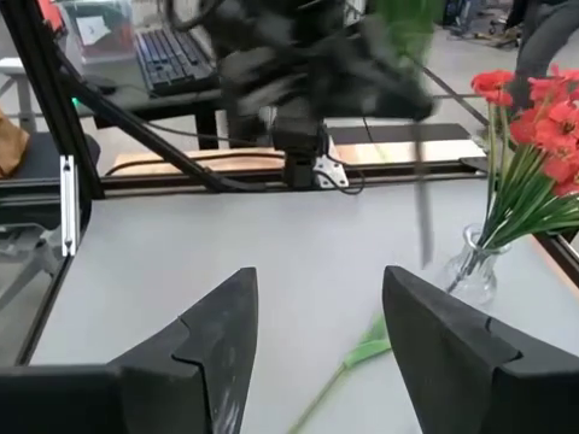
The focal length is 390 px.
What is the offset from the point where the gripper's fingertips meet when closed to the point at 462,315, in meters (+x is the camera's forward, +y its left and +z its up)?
(-0.034, -0.024, 0.000)

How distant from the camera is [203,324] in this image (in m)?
0.070

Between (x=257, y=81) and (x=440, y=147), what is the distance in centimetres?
69.4

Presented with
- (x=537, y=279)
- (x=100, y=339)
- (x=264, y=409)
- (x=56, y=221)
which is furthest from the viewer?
(x=56, y=221)

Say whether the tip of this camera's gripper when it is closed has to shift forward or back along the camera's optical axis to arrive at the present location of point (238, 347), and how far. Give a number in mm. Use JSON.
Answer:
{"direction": "back", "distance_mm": 32}

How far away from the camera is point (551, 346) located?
0.211 ft

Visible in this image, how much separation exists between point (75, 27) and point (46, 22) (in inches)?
22.12

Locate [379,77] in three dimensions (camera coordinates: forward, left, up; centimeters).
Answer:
(24.4, -5.6, 8.7)

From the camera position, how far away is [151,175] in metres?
0.718

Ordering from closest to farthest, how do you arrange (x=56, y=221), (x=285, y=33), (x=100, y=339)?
(x=285, y=33)
(x=100, y=339)
(x=56, y=221)

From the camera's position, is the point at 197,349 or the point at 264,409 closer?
the point at 197,349

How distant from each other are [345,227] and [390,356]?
0.227 metres

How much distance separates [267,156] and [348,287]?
1.145 ft

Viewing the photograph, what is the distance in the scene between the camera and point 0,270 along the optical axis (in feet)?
5.256

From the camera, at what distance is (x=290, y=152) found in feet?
2.205

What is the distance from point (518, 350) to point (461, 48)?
16.289 feet

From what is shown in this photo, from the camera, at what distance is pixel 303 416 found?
41.1 cm

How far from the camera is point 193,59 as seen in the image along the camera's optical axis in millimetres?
958

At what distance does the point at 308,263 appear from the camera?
57.5 cm

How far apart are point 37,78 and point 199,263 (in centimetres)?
33.2

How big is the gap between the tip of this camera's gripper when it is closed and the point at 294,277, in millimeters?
450

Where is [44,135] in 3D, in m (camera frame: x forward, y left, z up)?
(1.433, 0.913, 0.303)

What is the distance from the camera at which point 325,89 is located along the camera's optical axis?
0.843 ft

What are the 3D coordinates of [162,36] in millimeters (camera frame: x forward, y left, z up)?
(1085, 356, 504)

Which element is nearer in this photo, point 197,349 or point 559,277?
point 197,349

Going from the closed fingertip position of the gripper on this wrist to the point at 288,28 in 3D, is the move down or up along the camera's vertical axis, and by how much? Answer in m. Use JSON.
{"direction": "up", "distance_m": 0.140}

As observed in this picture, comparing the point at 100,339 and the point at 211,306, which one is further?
the point at 100,339
